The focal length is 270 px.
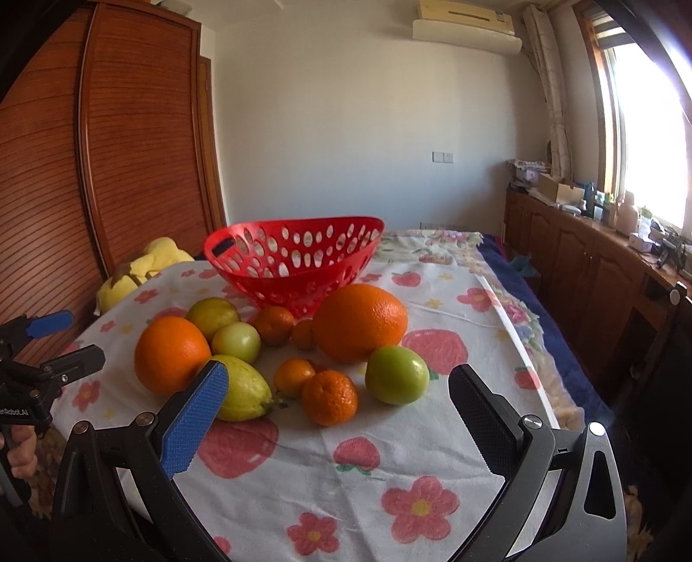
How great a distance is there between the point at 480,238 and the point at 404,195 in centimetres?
92.4

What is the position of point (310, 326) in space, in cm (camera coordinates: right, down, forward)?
(-3.1, 4.3, 28.2)

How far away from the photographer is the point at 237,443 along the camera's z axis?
181 mm

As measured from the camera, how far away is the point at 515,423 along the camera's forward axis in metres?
0.06

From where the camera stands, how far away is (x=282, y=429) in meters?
0.20

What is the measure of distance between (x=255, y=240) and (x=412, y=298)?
0.880ft

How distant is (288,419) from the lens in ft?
0.68

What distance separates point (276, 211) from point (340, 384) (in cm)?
228.3

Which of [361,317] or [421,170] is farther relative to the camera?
[421,170]

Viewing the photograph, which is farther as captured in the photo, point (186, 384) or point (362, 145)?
point (362, 145)

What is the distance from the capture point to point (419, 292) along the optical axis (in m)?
0.38

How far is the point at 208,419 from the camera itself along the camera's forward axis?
0.279ft

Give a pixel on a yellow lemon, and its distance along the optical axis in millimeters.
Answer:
(245, 391), 186 millimeters

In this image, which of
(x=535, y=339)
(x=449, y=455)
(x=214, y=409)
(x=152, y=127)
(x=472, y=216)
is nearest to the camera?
(x=214, y=409)

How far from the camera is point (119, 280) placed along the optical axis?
1.833ft

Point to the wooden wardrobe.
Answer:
[108, 151]

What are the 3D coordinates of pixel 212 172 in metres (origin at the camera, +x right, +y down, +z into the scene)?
(-1.147, -1.029, 2.058)

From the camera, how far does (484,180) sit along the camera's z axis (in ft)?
5.99

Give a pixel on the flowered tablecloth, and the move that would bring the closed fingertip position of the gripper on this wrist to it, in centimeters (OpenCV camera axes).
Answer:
[389,476], offset (3.6, 10.2, 2.6)

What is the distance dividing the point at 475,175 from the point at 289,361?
86.54 inches
